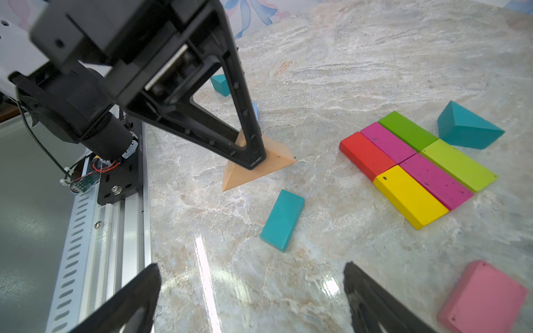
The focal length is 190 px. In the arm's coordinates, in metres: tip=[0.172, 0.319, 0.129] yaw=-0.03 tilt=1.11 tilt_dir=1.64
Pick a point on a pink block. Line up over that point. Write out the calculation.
Pink block: at (476, 296)
Spot straight below the gripper: (277, 293)
Gap right in the image ≈ 0.159 m
Gap up in the image ≈ -0.003 m
Image right, in the arm's axes = (cos(yaw), sin(yaw)) = (cos(-0.03), sin(-0.03)) = (1.000, -0.030)
Image up, in the arm's axes = (-sin(yaw), cos(yaw)) = (0.030, 1.000)
Move = gap right × image right + gap up × image up = 0.159 × (1.000, -0.030) + (-0.003) × (0.030, 1.000) = (0.159, -0.008) m
Target = tip + move = (0.172, 0.319) + (0.159, -0.008) = (0.331, 0.311) m
Length of the move = √(0.159² + (-0.008)²) = 0.159 m
Already lined up (within 0.02 m)? 0.159 ≥ 0.02, so no
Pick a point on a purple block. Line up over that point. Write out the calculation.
Purple block: at (437, 182)
Spot straight below the gripper: (277, 293)
Gap right in the image ≈ 0.178 m
Gap up in the image ≈ 0.091 m
Image right, in the arm's axes = (cos(yaw), sin(yaw)) = (cos(-0.03), sin(-0.03)) = (1.000, -0.030)
Image up, in the arm's axes = (-sin(yaw), cos(yaw)) = (0.030, 1.000)
Move = gap right × image right + gap up × image up = 0.178 × (1.000, -0.030) + 0.091 × (0.030, 1.000) = (0.181, 0.086) m
Target = tip + move = (0.172, 0.319) + (0.181, 0.086) = (0.353, 0.405) m
Length of the move = √(0.181² + 0.086²) = 0.200 m
Already lined up (within 0.02 m)? 0.200 ≥ 0.02, so no
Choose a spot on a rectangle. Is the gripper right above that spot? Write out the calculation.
Rectangle: at (417, 205)
Spot straight below the gripper: (277, 293)
Gap right in the image ≈ 0.149 m
Gap up in the image ≈ 0.070 m
Image right, in the arm's axes = (cos(yaw), sin(yaw)) = (cos(-0.03), sin(-0.03)) = (1.000, -0.030)
Image up, in the arm's axes = (-sin(yaw), cos(yaw)) = (0.030, 1.000)
Move = gap right × image right + gap up × image up = 0.149 × (1.000, -0.030) + 0.070 × (0.030, 1.000) = (0.151, 0.066) m
Target = tip + move = (0.172, 0.319) + (0.151, 0.066) = (0.323, 0.385) m
Length of the move = √(0.151² + 0.066²) = 0.165 m
Lined up (within 0.02 m)? 0.165 ≥ 0.02, so no
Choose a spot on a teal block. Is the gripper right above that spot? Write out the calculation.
Teal block: at (287, 208)
Spot straight below the gripper: (277, 293)
Gap right in the image ≈ 0.019 m
Gap up in the image ≈ 0.076 m
Image right, in the arm's axes = (cos(yaw), sin(yaw)) = (cos(-0.03), sin(-0.03)) = (1.000, -0.030)
Image up, in the arm's axes = (-sin(yaw), cos(yaw)) = (0.030, 1.000)
Move = gap right × image right + gap up × image up = 0.019 × (1.000, -0.030) + 0.076 × (0.030, 1.000) = (0.021, 0.075) m
Target = tip + move = (0.172, 0.319) + (0.021, 0.075) = (0.193, 0.394) m
Length of the move = √(0.021² + 0.075²) = 0.078 m
Lined up (within 0.02 m)? 0.078 ≥ 0.02, so no
